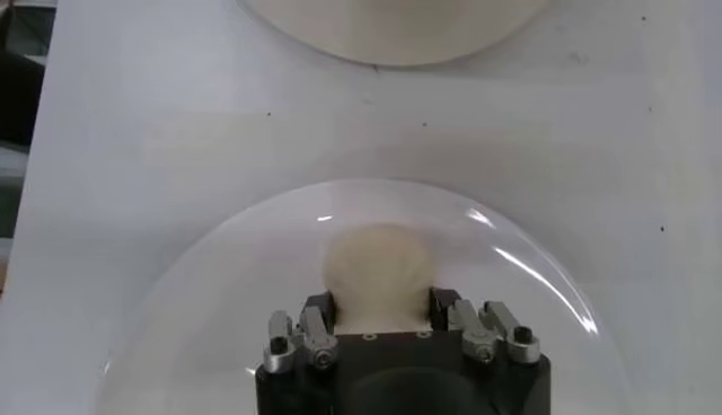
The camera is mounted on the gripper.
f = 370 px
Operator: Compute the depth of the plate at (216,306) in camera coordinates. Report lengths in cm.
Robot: 22.5
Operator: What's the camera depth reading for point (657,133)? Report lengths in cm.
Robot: 28.4
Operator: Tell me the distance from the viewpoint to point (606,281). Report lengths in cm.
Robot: 26.2
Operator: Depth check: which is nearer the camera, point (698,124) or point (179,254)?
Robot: point (179,254)
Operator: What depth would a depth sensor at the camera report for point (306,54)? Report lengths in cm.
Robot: 27.1
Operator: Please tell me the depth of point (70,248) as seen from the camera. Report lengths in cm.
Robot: 23.5
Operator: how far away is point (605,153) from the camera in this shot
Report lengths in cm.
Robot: 27.8
